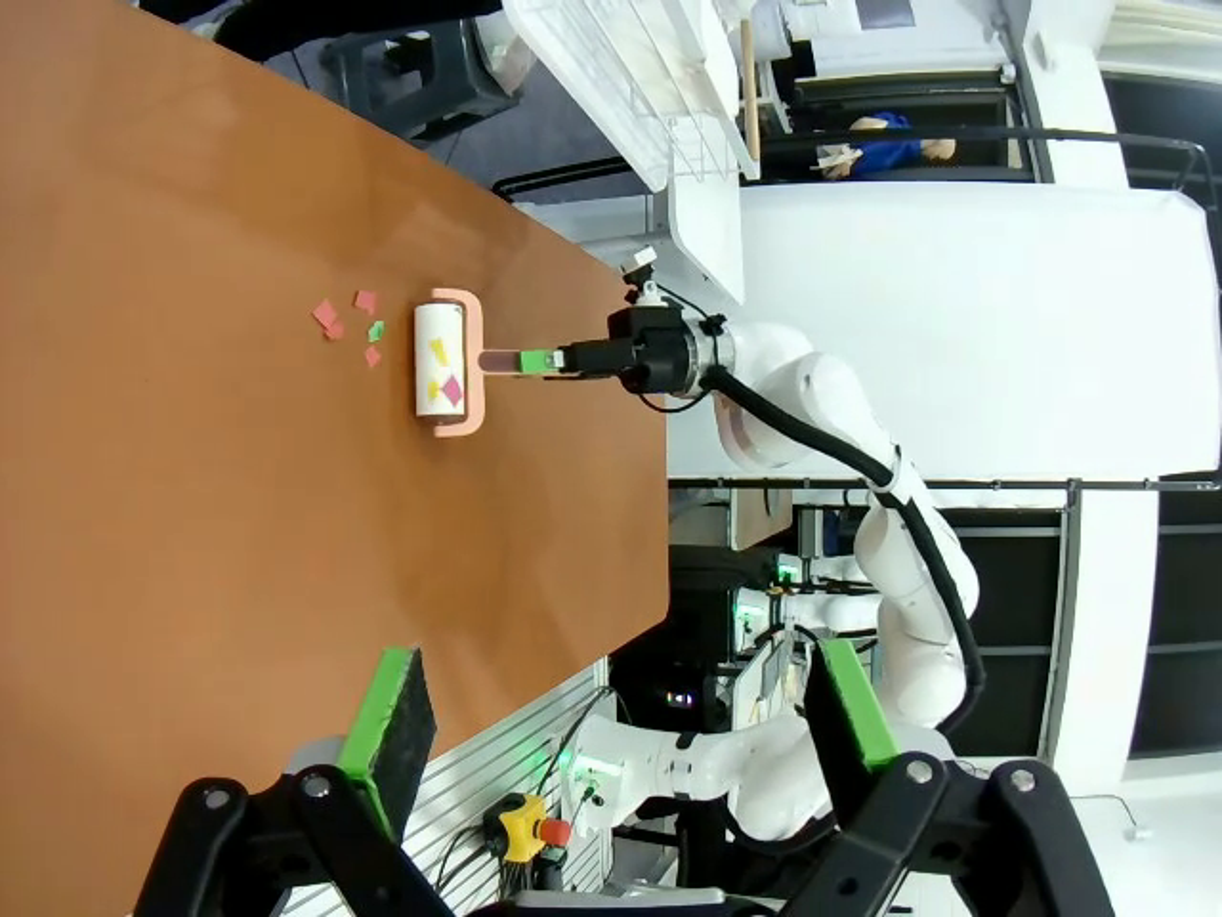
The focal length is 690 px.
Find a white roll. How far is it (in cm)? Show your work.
Pixel: (440, 319)
Endpoints: (441, 302), (441, 417)
Span in pixels = 417 - 302 = 115 px
True span ≈ 10.1 cm
Distance from the camera = focal length * true span / span in pixels = 690 * 10.1 / 115 = 60.6 cm
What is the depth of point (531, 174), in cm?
202.4
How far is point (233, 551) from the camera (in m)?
0.414
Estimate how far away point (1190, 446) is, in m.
1.730
